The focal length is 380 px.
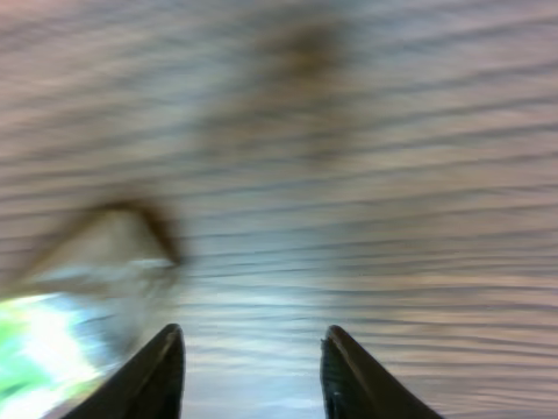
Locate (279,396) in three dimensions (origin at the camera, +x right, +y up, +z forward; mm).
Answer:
(0, -87, 177)

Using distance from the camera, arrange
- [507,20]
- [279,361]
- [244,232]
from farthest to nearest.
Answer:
[279,361] > [244,232] > [507,20]

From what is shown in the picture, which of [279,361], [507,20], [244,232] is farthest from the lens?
[279,361]

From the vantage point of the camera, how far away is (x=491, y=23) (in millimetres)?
111

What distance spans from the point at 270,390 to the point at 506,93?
5.93 inches

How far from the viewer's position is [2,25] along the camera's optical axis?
0.114m

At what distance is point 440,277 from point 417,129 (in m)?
0.058

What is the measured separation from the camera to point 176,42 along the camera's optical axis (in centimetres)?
11.5

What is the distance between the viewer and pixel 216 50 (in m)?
0.116

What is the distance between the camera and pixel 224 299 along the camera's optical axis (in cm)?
15.5

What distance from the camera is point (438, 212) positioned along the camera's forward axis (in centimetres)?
13.5

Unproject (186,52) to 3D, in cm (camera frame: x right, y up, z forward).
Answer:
(-2.9, 4.9, 11.6)

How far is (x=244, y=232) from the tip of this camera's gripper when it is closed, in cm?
5.4

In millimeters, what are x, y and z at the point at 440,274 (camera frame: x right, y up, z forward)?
(60, -24, 146)

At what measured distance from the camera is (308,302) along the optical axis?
0.154 metres

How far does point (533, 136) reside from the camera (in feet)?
0.405

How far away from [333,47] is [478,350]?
13.3 cm

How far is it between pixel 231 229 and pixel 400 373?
0.321 feet

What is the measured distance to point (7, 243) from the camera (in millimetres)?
148

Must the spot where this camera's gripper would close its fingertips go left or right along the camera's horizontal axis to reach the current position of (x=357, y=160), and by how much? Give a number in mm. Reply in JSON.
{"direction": "right", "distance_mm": 33}

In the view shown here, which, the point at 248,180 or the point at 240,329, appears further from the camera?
the point at 240,329

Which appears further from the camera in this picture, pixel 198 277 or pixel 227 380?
pixel 227 380

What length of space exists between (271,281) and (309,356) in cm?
4.2

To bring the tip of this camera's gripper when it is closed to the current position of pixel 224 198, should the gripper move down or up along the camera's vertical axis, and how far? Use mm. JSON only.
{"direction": "up", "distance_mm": 38}

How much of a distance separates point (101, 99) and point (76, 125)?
14 millimetres

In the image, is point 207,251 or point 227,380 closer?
point 207,251

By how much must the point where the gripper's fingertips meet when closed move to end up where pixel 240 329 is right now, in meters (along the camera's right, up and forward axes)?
(-0.010, -0.017, 0.067)
